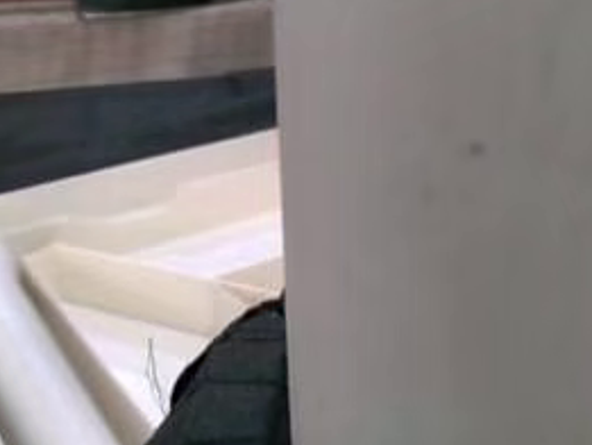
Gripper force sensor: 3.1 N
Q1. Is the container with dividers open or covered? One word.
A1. Open

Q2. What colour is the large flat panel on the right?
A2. The large flat panel is grey.

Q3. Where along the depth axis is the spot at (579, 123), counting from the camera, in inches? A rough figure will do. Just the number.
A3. 2

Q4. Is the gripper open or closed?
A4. Can't tell from this view

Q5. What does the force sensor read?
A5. 3.1 N

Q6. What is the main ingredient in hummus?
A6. Chickpeas

